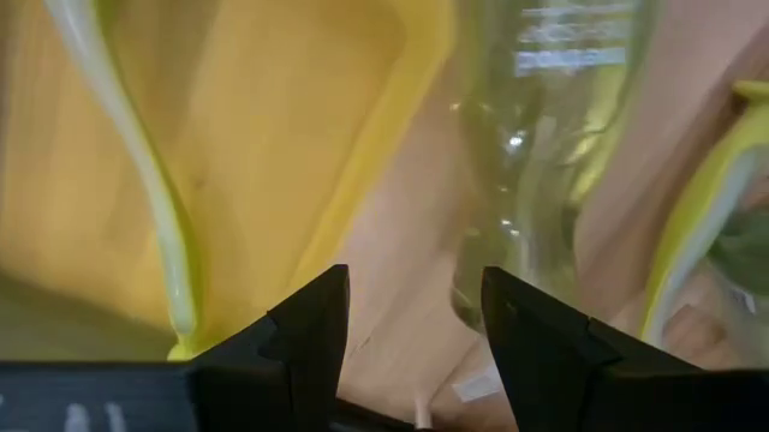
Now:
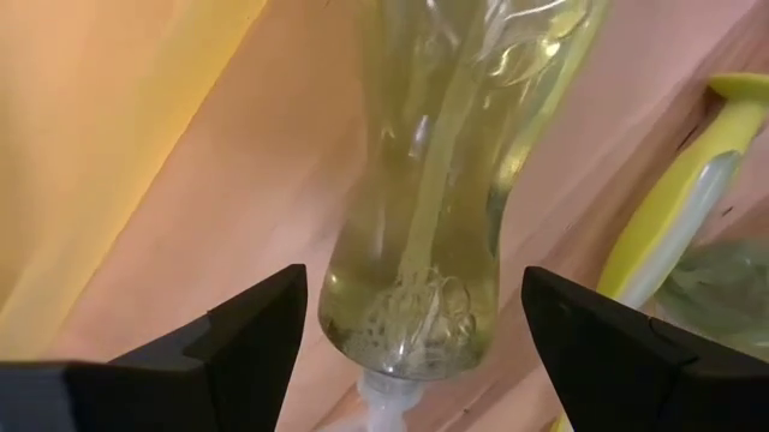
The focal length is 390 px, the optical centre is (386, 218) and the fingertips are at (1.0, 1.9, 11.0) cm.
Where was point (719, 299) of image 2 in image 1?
[761, 259]
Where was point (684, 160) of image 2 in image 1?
[716, 153]
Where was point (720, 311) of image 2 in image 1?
[761, 269]
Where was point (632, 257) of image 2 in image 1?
[679, 236]
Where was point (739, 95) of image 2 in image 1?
[758, 99]
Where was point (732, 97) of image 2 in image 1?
[753, 101]
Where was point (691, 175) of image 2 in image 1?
[722, 167]
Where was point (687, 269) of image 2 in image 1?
[734, 234]
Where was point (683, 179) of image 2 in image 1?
[715, 170]
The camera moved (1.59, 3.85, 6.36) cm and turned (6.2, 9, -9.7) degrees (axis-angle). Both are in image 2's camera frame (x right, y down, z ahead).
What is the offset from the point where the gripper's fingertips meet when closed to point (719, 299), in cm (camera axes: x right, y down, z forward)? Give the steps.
Match in image 1: (761, 259)
Lens distortion: small
Without the rotation = (761, 259) rotated by (-6.2, -9, 9.7) degrees = (651, 347)
Parallax in x = 651 − 719 = -68 px
Pixels from centre = 651 − 386 = 265 px
Depth = (focal length × move right − pixels from centre × move ahead) ÷ parallax = (390 × 1.59 − 265 × 6.36) ÷ (-68) = (620.1 − 1685.4) ÷ (-68) = -1065.3 ÷ (-68) = 15.7 cm
Right of the camera ≈ 13.6 cm
Down from the camera ≈ 3.3 cm
From the fingertips = (right, down, depth) − fingertips = (13.6, 3.3, 15.7) − (1.0, 1.9, 11.0) = (12.6, 1.4, 4.7) cm
Between the fingers? no
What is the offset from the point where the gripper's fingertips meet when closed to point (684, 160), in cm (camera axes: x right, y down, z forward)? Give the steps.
Match in image 1: (716, 153)
Lens distortion: small
Without the rotation = (716, 153) rotated by (-6.2, -9, 9.7) degrees = (624, 245)
Parallax in y = 245 − 160 = 85 px
Pixels from centre = 245 − 218 = 27 px
Depth = (focal length × move down − pixels from centre × move ahead) ÷ parallax = (390 × 3.85 − 27 × 6.36) ÷ 85 = (1501.5 − 171.72) ÷ 85 = 1329.78 ÷ 85 = 15.6 cm
Right of the camera ≈ 12.1 cm
Down from the camera ≈ -2.4 cm
From the fingertips = (right, down, depth) − fingertips = (12.1, -2.4, 15.6) − (1.0, 1.9, 11.0) = (11.1, -4.3, 4.6) cm
Between the fingers? no
